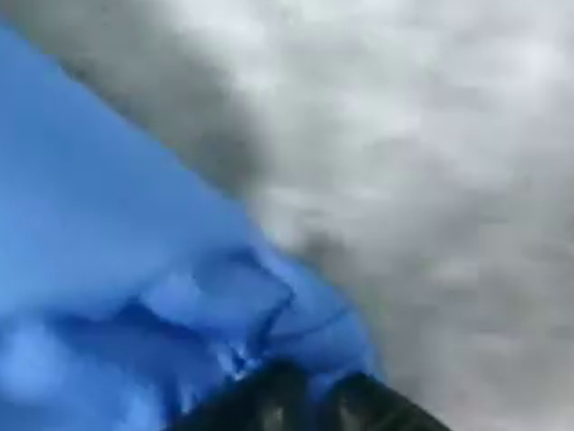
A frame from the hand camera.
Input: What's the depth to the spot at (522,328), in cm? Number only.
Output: 12.2
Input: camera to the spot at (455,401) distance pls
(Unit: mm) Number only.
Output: 128
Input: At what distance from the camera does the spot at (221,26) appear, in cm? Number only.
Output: 11.0
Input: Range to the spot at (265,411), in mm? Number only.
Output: 116
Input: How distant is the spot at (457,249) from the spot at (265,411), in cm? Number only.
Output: 3.6
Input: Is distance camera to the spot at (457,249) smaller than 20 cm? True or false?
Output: true
